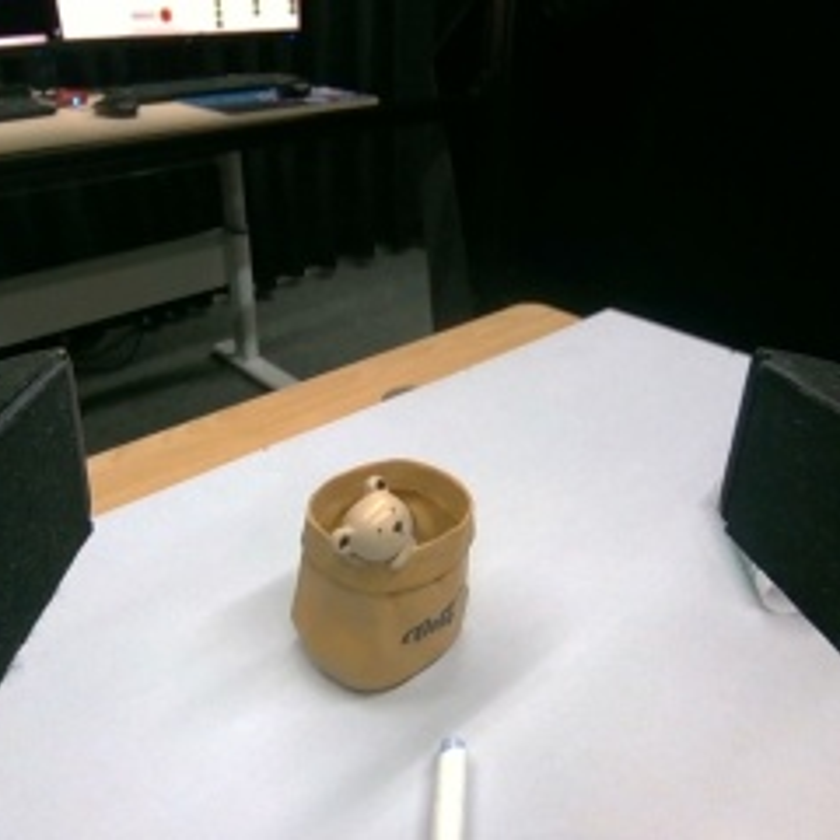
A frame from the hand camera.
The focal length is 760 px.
The real width of the cup is roughly 78 mm.
Relative to the camera, the cup sits at a depth of 314 mm.
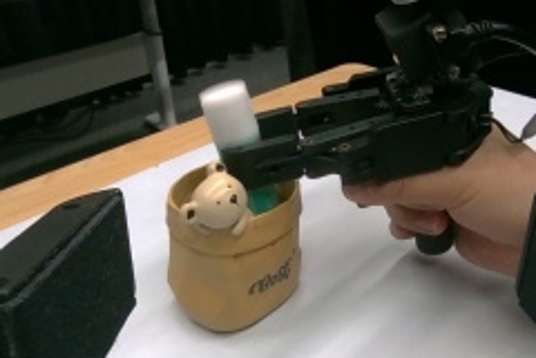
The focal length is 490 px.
The real width of the bear-faced pen pot is roughly 74 mm.
Relative to the camera, the bear-faced pen pot sits at a depth of 259 mm.
